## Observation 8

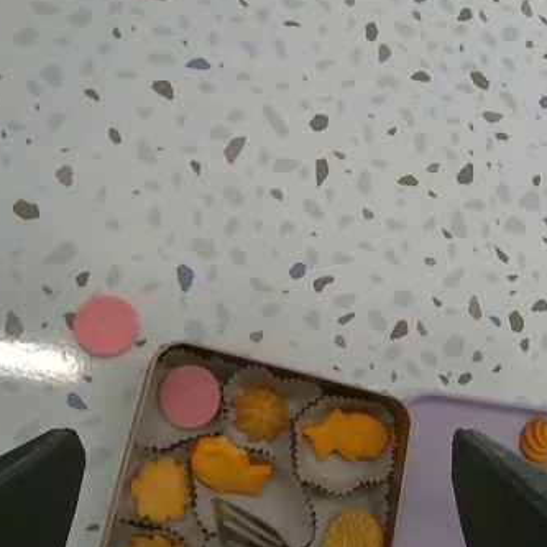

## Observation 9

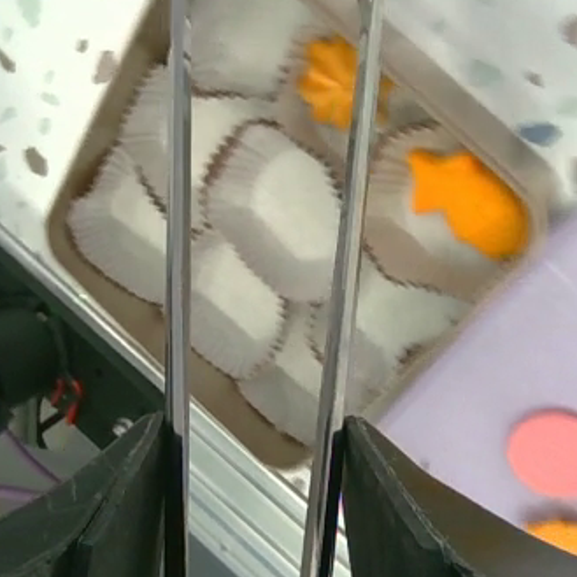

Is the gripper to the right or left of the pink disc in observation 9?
Left

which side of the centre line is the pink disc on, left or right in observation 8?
Left

